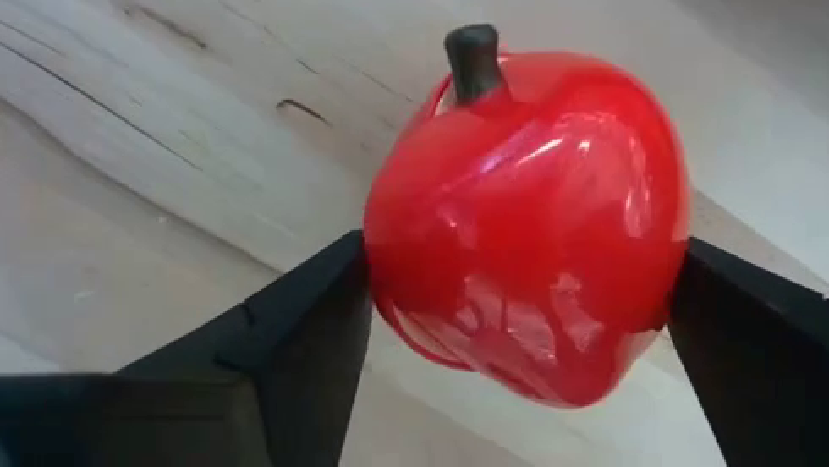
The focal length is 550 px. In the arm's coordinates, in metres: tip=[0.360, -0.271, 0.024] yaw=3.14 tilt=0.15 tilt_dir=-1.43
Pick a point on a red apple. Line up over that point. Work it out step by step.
Red apple: at (521, 247)
Spot straight below the gripper: (532, 252)
Offset right in the image ≈ -0.004 m
Offset up in the image ≈ 0.011 m
Image right, in the arm's axes = (cos(yaw), sin(yaw)) = (cos(3.14), sin(3.14)) = (-1.000, 0.002)
Image up, in the arm's axes = (-sin(yaw), cos(yaw)) = (-0.002, -1.000)
Move = offset right × image right + offset up × image up = -0.004 × (-1.000, 0.002) + 0.011 × (-0.002, -1.000) = (0.004, -0.011) m
Target = tip + move = (0.360, -0.271) + (0.004, -0.011) = (0.364, -0.282) m
Length of the move = √(0.004² + (-0.011)²) = 0.012 m
Lined up before moving (within 0.02 m)? 0.012 < 0.02, so yes
